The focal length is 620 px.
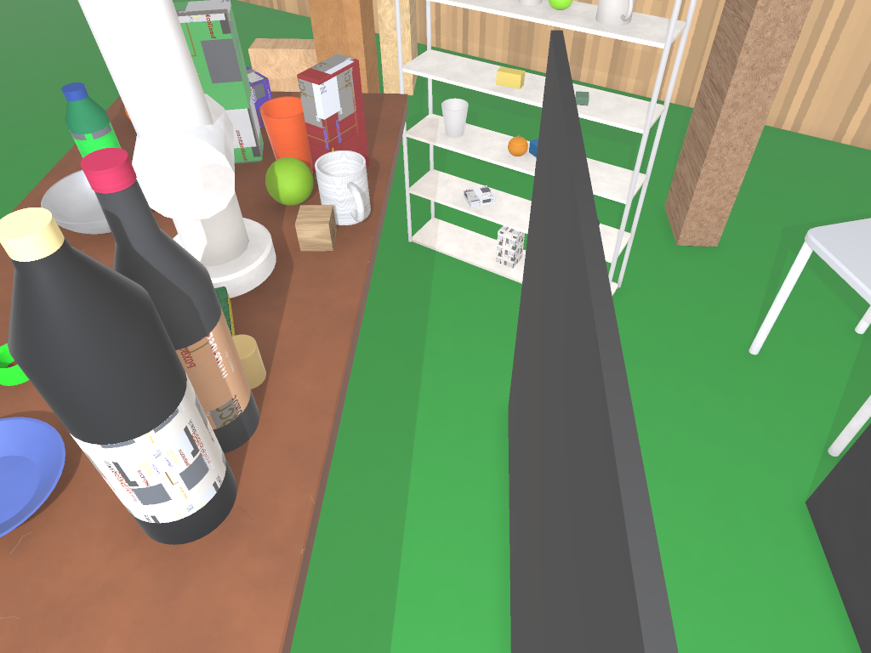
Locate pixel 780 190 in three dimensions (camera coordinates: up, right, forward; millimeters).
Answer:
(565, 1427, 2573)

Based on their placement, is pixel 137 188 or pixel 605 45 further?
pixel 605 45

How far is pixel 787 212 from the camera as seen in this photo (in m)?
2.464

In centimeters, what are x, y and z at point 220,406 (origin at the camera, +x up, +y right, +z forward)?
(-7.3, -19.5, 56.3)

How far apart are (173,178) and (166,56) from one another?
11.9cm

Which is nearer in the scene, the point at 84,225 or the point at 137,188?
the point at 137,188

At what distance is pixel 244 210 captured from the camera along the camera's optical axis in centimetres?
89.2

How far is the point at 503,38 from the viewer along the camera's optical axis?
133.60 inches

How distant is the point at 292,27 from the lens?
3903 millimetres

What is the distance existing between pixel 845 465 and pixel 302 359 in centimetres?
134.2

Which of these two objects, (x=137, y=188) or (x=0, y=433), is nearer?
(x=137, y=188)

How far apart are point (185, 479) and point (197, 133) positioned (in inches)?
13.74

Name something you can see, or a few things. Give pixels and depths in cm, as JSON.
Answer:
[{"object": "mug", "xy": [344, 186], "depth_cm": 81.9}, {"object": "block", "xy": [315, 227], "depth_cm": 79.6}]

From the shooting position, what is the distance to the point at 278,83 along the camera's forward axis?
9.081 ft

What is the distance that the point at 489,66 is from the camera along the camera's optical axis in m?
1.892

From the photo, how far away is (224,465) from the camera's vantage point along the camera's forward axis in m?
0.544

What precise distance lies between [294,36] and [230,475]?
3.825 metres

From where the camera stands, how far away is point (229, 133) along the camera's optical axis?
0.697 m
